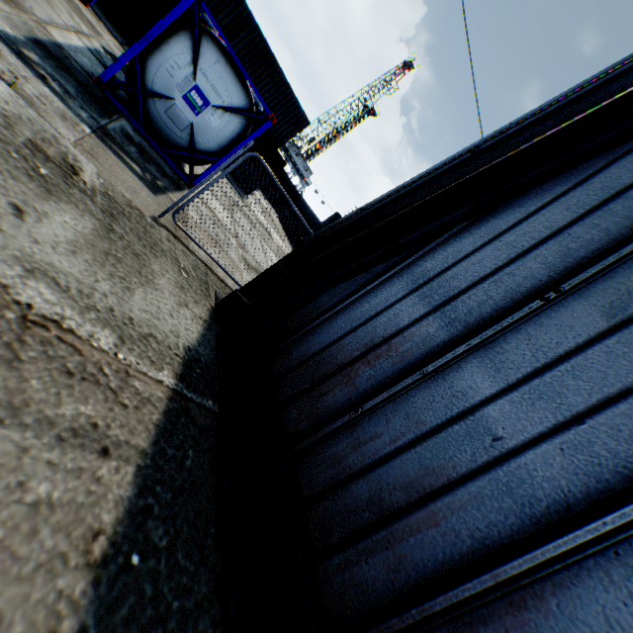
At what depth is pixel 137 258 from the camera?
3445mm

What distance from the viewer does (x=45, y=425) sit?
1690 millimetres

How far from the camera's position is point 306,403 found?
3082 mm

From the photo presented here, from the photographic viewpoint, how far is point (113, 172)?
209 inches

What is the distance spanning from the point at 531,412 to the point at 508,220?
1978 mm

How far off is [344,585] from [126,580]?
50.7 inches

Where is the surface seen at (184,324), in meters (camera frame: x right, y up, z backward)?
(-1.45, -0.09, -3.48)

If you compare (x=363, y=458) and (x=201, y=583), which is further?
(x=363, y=458)

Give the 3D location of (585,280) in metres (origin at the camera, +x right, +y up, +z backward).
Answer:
(2.04, 0.27, -2.40)

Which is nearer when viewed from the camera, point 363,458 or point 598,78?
point 363,458

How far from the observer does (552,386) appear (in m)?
2.10

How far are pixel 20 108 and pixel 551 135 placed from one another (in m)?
5.48

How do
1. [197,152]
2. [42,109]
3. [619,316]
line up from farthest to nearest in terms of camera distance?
[197,152], [42,109], [619,316]

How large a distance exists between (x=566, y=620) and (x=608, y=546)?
16.0 inches

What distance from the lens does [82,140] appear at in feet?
16.5

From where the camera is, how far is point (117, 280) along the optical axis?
9.58 ft

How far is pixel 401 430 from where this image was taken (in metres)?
2.44

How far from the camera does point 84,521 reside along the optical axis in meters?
1.59

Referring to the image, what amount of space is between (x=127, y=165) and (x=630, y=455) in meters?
7.70

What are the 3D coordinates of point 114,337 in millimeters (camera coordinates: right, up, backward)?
(-1583, -166, -2477)

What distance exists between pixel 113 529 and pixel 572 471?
8.37 ft

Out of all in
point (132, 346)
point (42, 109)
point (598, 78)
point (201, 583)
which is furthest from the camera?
point (42, 109)

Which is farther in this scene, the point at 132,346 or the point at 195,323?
the point at 195,323
